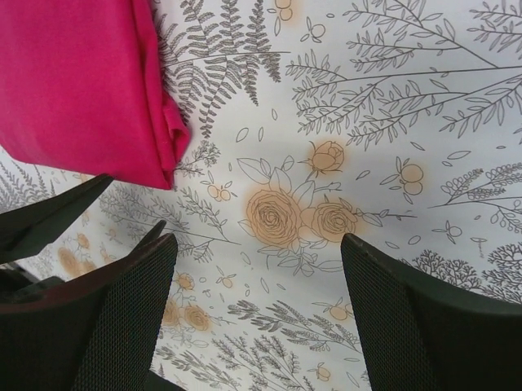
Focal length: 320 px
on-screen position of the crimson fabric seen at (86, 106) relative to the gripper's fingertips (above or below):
above
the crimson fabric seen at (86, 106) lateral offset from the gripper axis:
left: 0.12 metres
